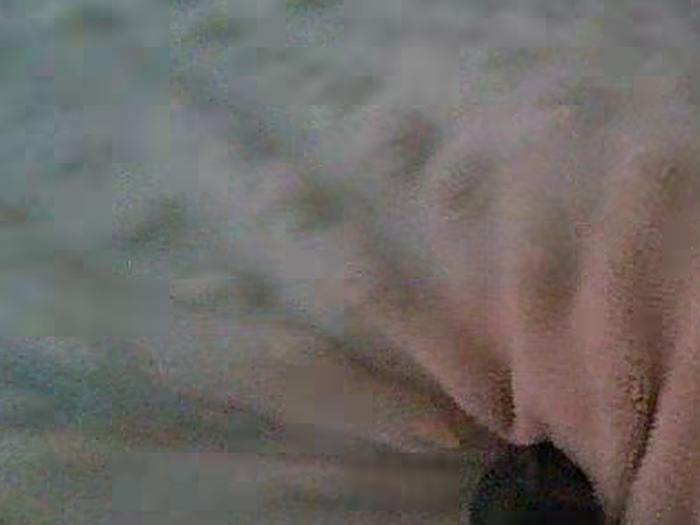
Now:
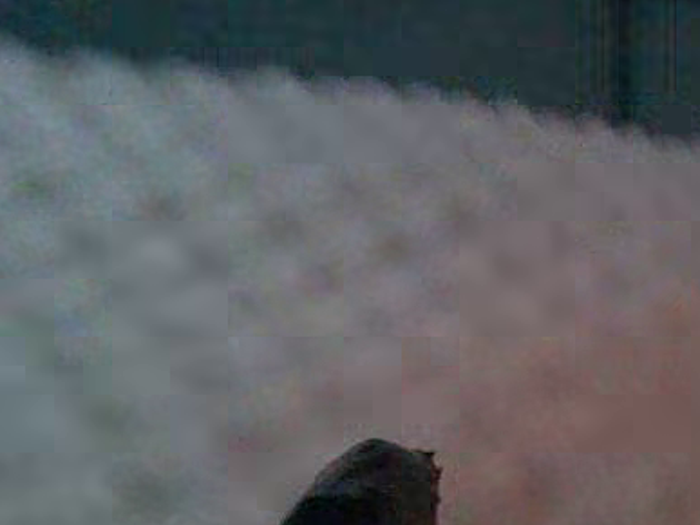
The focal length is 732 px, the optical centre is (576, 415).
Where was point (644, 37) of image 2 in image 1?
out of view
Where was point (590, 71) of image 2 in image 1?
out of view
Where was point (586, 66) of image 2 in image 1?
out of view
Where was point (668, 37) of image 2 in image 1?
out of view
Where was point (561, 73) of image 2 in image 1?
out of view
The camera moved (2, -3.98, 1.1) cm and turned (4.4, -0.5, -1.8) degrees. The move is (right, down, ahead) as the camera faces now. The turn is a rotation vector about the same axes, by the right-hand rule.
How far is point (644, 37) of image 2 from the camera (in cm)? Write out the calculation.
In image 1: out of view, so can't triangulate
Depth ≈ 33.1 cm
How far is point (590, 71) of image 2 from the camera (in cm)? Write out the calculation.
In image 1: out of view, so can't triangulate
Depth ≈ 30.9 cm
